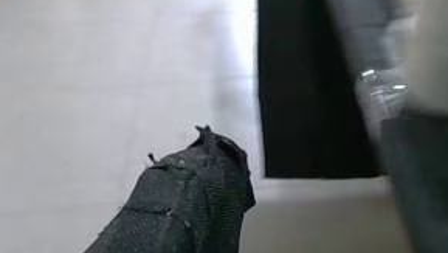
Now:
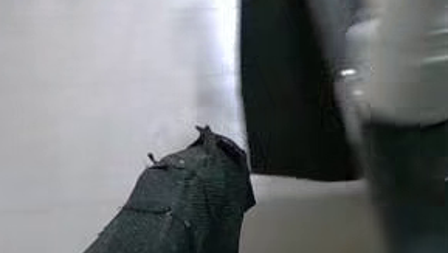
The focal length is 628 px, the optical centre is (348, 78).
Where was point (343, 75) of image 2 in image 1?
[363, 75]
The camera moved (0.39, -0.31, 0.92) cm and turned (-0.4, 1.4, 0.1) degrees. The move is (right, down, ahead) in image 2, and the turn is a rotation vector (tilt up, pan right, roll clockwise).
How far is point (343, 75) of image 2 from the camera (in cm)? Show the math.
Match in image 1: (363, 75)
Lens distortion: small
With the camera's turn undone = (363, 75) rotated by (0.4, -1.4, -0.1) degrees = (348, 71)
Shift in x = 348 - 343 = 5 px, too small to triangulate
Depth by eye: about 35.3 cm
